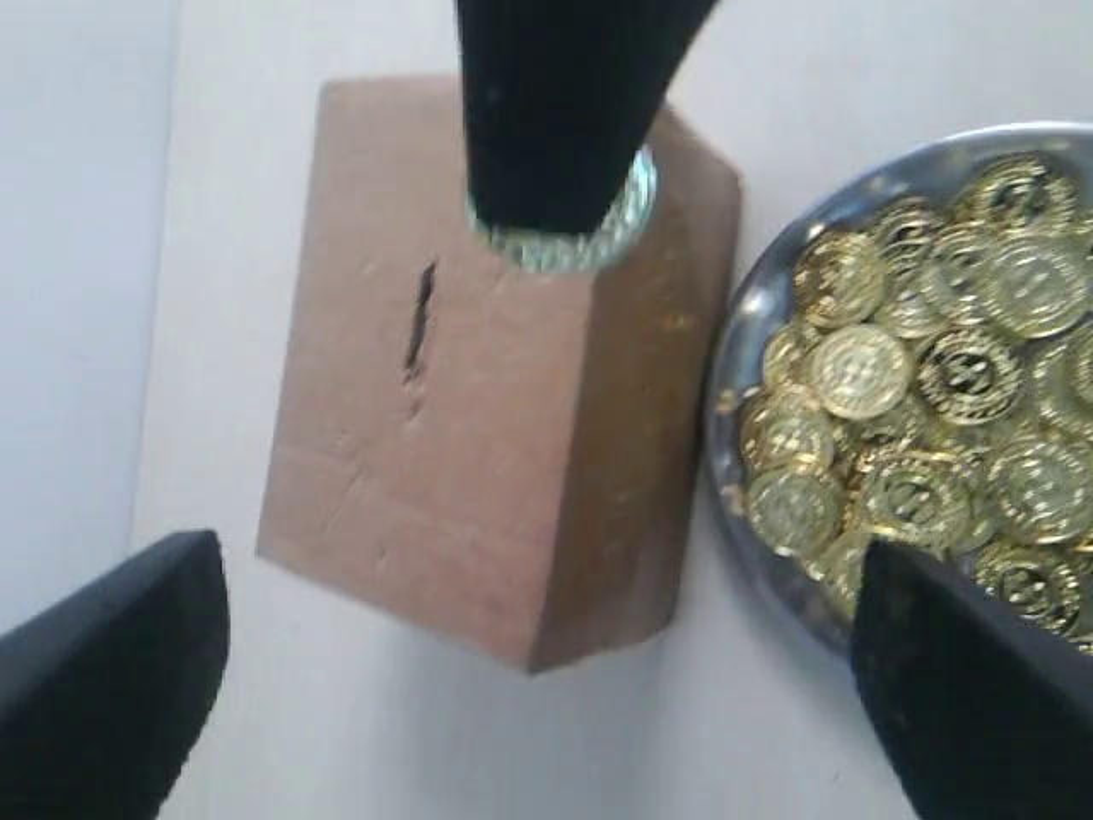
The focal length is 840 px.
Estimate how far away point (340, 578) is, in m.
0.303
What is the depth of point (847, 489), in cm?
30.4
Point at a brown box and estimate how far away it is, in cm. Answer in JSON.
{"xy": [487, 439], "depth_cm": 27.3}
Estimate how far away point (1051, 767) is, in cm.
7.9
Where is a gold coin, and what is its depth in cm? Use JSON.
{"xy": [859, 368], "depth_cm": 30.5}
